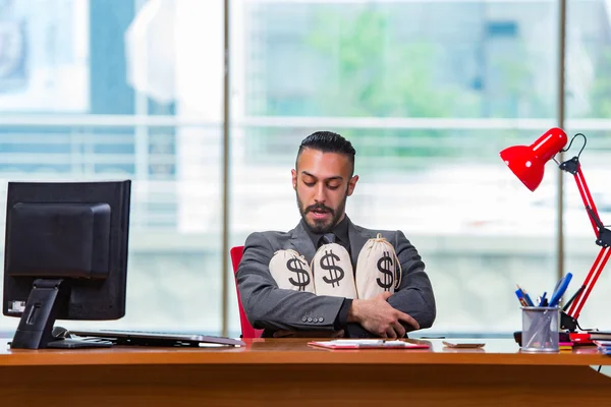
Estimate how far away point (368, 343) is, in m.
3.643
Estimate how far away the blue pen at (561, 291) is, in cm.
361.7
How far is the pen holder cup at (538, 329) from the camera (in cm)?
355.0
